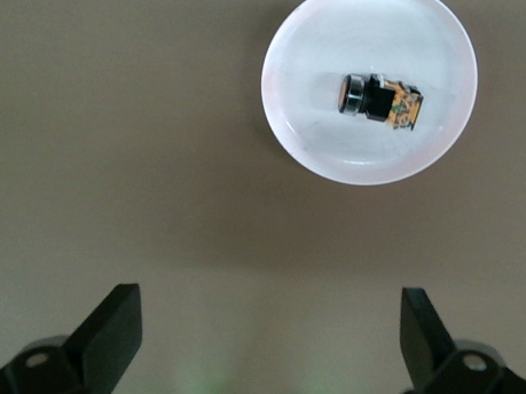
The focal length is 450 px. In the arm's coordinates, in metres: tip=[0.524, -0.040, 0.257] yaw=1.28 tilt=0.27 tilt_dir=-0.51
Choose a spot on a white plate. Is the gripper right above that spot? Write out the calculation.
White plate: pixel (386, 26)
Spot straight below the gripper: (305, 96)
Gap right in the image: about 0.070 m
Gap up in the image: about 0.063 m
Image right, in the arm's axes = (cos(yaw), sin(yaw)) = (cos(1.28), sin(1.28)) = (0.287, 0.958)
Image up, in the arm's axes = (-sin(yaw), cos(yaw)) = (-0.958, 0.287)
Move = gap right * image right + gap up * image up = 0.070 * (0.287, 0.958) + 0.063 * (-0.958, 0.287) = (-0.040, 0.085) m
New position = tip + move = (0.524, -0.040) + (-0.040, 0.085) = (0.484, 0.045) m
Distance to move = sqrt((-0.040)^2 + 0.085^2) = 0.094 m
Lined up (within 0.02 m)? 0.094 >= 0.02, so no
